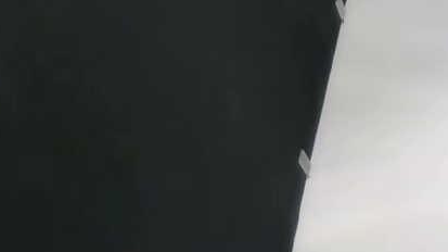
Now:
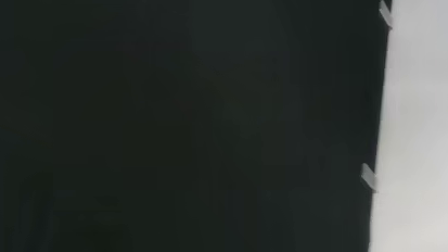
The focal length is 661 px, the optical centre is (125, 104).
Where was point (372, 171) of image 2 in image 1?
[308, 157]
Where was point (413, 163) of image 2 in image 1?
[346, 154]
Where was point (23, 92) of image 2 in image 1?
out of view
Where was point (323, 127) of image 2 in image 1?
[270, 112]
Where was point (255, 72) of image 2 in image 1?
[215, 52]
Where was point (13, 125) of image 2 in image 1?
out of view
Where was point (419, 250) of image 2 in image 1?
[341, 237]
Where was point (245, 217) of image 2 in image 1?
[189, 193]
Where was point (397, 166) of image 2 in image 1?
[331, 156]
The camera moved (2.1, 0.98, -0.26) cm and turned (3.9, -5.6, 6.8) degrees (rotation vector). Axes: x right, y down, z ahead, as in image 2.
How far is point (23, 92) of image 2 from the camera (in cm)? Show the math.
In image 1: out of view, so can't triangulate
Estimated depth ≈ 40.6 cm
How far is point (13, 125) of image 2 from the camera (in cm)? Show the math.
In image 1: out of view, so can't triangulate
Estimated depth ≈ 39.7 cm
